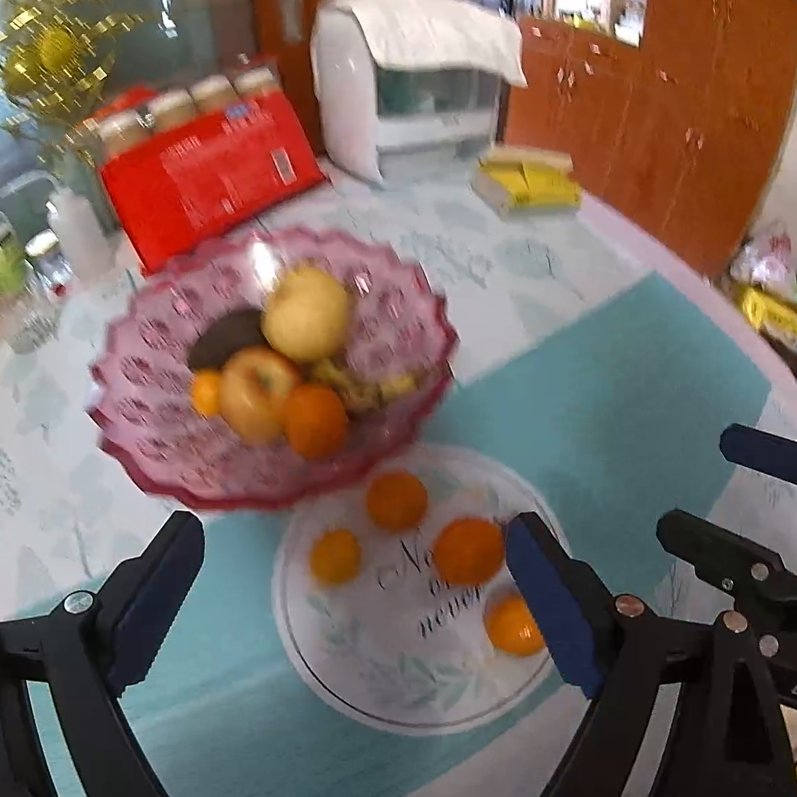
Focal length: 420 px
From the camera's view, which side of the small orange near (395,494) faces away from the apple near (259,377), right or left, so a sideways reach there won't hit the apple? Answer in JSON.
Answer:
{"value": "right"}
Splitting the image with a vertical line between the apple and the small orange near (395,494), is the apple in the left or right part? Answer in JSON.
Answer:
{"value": "left"}
